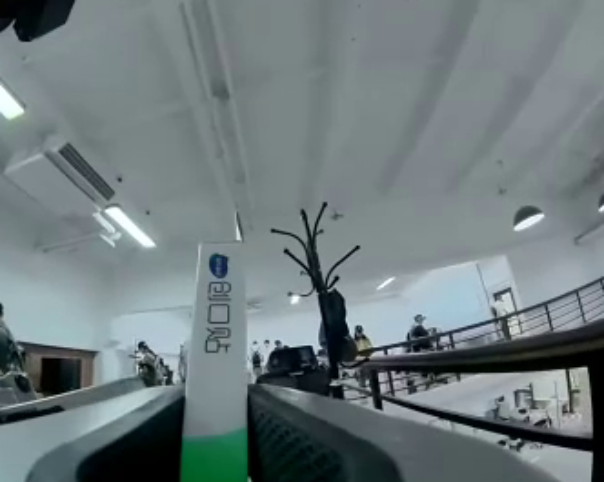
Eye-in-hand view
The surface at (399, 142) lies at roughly 4.40 meters from the camera.
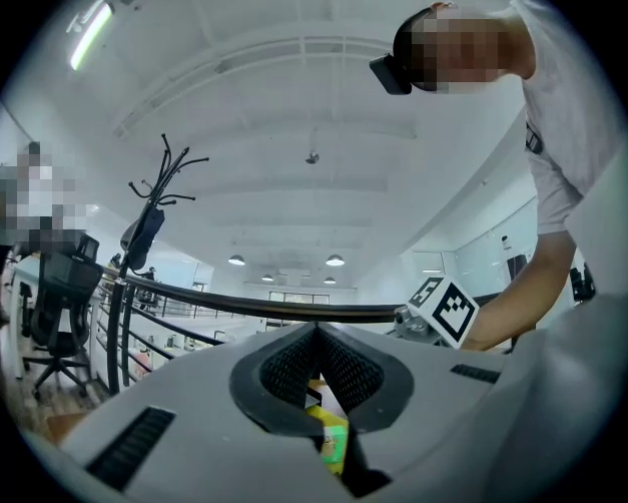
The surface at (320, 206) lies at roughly 4.33 meters from the camera.
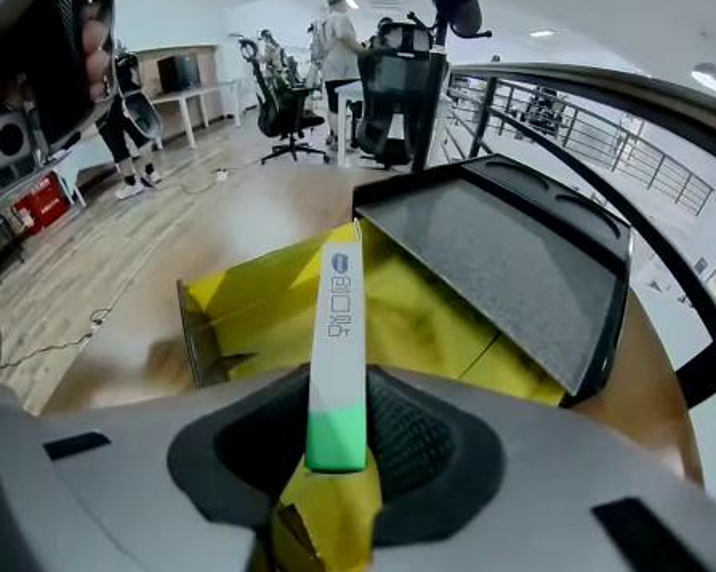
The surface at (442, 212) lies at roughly 0.21 meters from the camera.
